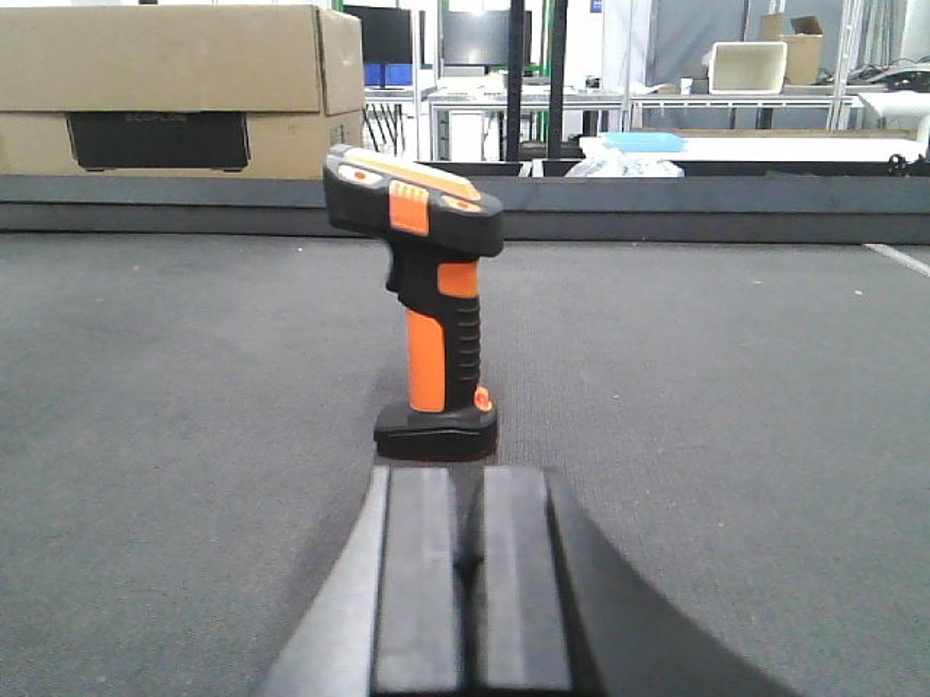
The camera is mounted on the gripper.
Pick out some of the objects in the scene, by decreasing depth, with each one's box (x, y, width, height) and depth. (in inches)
1. brown cardboard box: [0, 6, 363, 173]; 38.2 in
2. orange black cordless screwdriver: [324, 145, 179, 315]; 15.3 in

